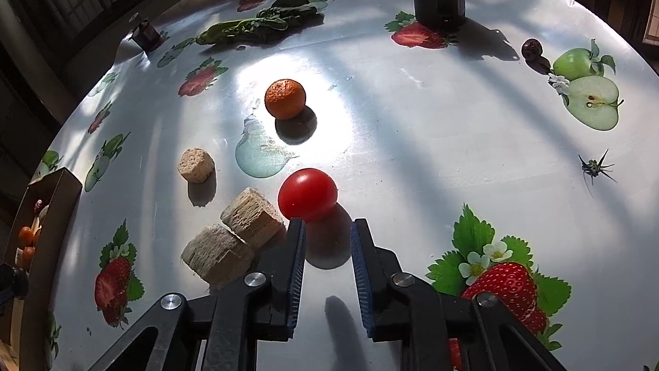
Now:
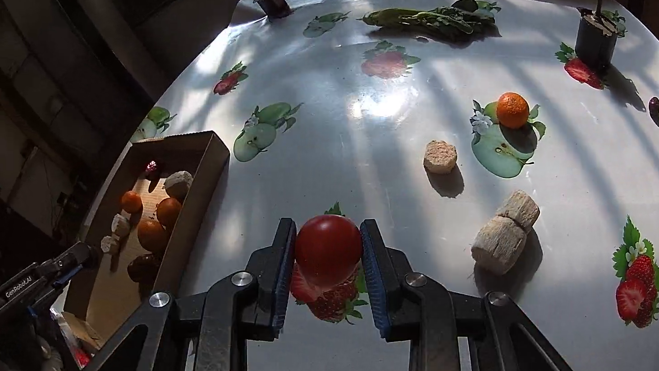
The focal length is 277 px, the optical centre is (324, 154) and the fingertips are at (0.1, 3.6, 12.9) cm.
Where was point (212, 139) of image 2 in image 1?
[63, 175]
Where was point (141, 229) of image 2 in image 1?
[25, 256]
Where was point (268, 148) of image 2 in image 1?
[101, 177]
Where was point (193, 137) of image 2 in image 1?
[55, 175]
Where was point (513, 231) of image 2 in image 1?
[216, 240]
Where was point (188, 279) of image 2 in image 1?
[53, 295]
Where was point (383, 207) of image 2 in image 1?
[151, 220]
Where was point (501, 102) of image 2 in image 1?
[267, 92]
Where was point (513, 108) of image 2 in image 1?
[274, 96]
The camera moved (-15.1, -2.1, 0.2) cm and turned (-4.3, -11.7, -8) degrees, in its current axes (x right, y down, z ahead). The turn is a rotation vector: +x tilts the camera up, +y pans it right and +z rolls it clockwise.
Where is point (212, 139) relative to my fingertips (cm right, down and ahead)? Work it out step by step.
Match in image 1: (63, 175)
Lens distortion: too large to triangulate
Depth by eye ≈ 28.7 cm
Right of the camera ≈ -12.4 cm
Down from the camera ≈ -1.6 cm
Offset = (right, down, depth) − fingertips = (-12.4, -1.6, 28.7) − (0.1, 3.6, 12.9) = (-12.5, -5.2, 15.8) cm
Is that point where the fingertips would close? no
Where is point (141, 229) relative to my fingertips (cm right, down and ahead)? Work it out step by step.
Match in image 1: (25, 256)
Lens distortion: too large to triangulate
Depth by eye ≈ 24.3 cm
Right of the camera ≈ -19.8 cm
Down from the camera ≈ 8.1 cm
Offset = (right, down, depth) − fingertips = (-19.8, 8.1, 24.3) − (0.1, 3.6, 12.9) = (-19.9, 4.5, 11.4) cm
Is that point where the fingertips would close? no
